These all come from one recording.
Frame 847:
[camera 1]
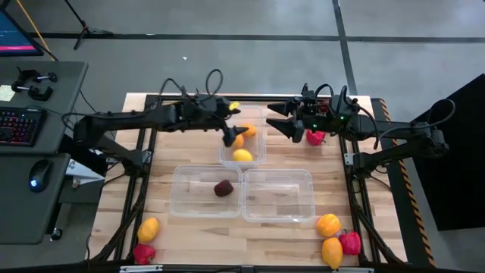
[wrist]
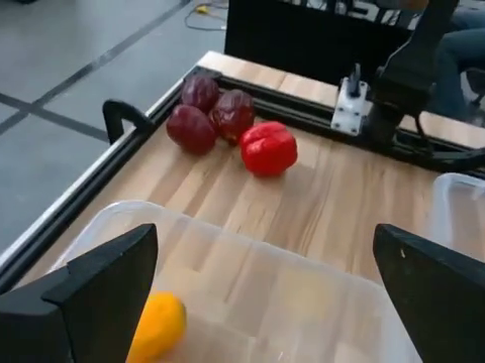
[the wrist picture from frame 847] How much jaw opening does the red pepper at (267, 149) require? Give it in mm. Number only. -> 85
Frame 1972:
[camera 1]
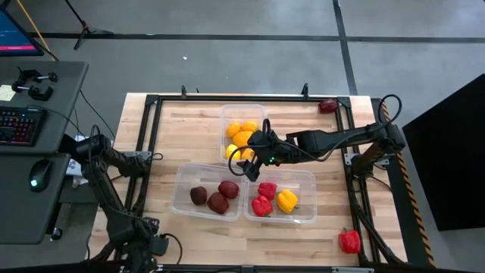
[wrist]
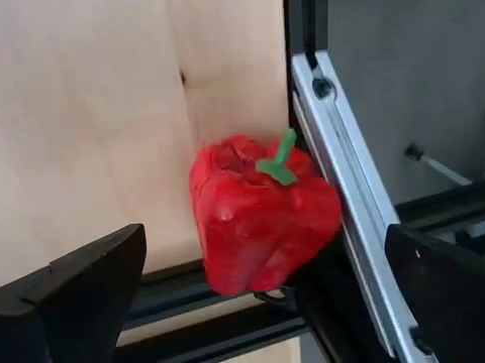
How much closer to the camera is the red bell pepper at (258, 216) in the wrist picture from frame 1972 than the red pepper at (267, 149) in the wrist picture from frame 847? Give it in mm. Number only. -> 339
